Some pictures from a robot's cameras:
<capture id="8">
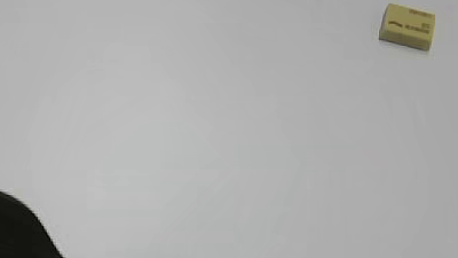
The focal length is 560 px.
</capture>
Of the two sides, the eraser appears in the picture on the right.
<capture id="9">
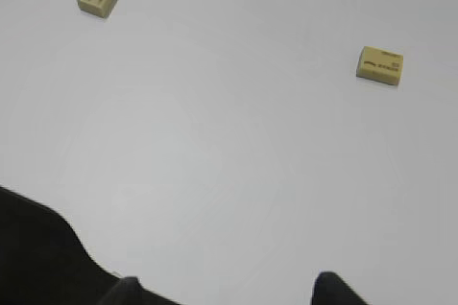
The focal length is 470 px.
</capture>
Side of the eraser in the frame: right.
